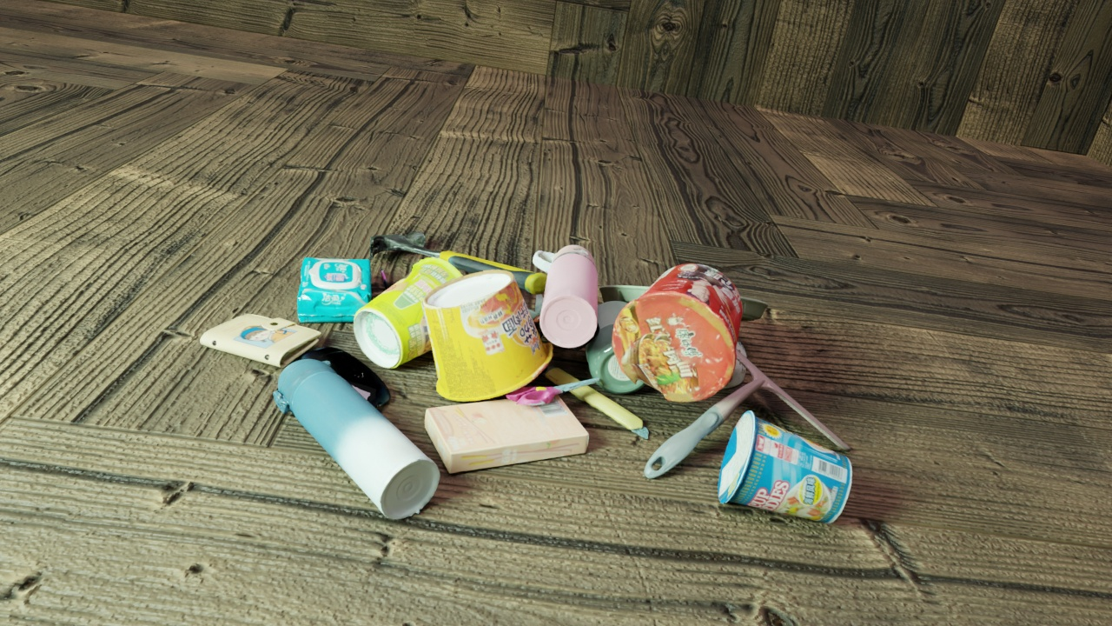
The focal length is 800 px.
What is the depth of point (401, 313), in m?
0.916
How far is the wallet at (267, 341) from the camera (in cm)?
95.0
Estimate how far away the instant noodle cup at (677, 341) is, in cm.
89.5
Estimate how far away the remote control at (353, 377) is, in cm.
90.9
